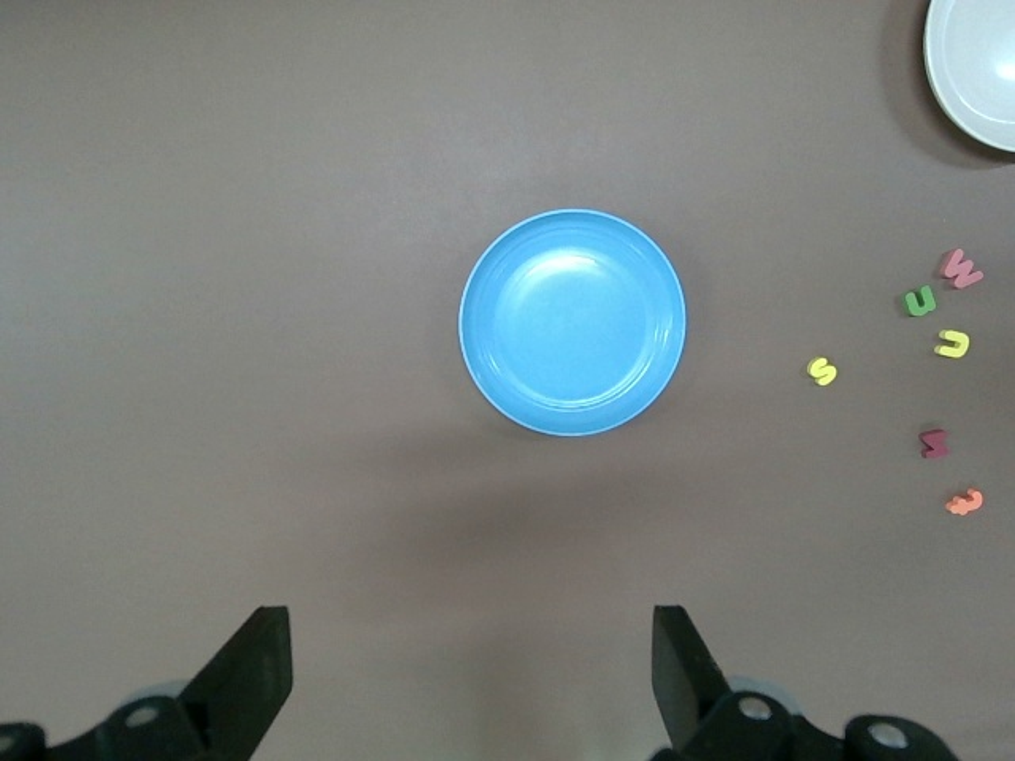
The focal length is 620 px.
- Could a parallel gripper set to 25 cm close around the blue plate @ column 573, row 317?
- yes
